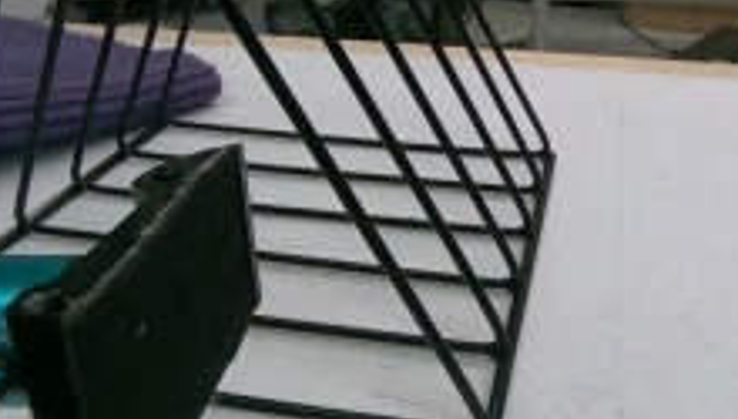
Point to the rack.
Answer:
(320, 139)

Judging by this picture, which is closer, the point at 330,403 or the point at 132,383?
the point at 132,383

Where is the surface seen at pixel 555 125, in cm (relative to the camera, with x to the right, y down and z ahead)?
(9.1, -4.1, 34.6)

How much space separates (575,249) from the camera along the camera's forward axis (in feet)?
0.842

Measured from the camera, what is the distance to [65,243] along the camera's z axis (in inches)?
11.15

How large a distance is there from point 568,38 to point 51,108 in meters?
2.237

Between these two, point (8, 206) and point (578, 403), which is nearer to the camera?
point (578, 403)

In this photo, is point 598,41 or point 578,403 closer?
point 578,403

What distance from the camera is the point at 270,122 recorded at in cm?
36.5

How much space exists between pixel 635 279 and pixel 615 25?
7.988 feet

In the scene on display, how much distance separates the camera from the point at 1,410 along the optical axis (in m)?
0.216

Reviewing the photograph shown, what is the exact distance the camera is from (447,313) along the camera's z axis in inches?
9.16

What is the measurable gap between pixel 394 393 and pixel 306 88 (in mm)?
231

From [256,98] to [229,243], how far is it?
30.8 centimetres

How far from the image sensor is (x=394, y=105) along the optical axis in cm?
37.6

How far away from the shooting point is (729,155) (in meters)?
0.306

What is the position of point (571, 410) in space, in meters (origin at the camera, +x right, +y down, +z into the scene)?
(0.055, 0.054, 0.195)

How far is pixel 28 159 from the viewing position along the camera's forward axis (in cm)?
26.7
